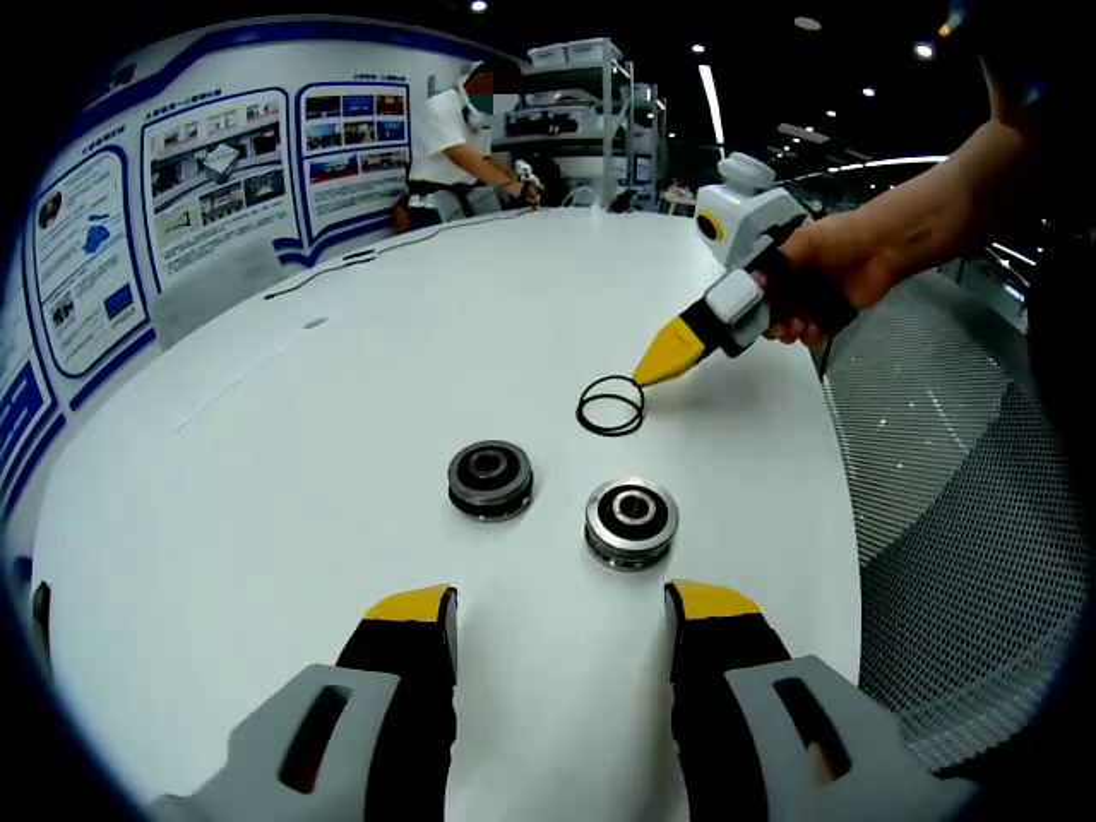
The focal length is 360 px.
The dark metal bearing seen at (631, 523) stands 2.1 cm high.
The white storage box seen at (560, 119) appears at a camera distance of 183.8 cm.
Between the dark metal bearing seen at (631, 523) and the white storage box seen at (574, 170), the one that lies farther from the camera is the white storage box.
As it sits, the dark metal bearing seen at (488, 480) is 2.1 cm tall.
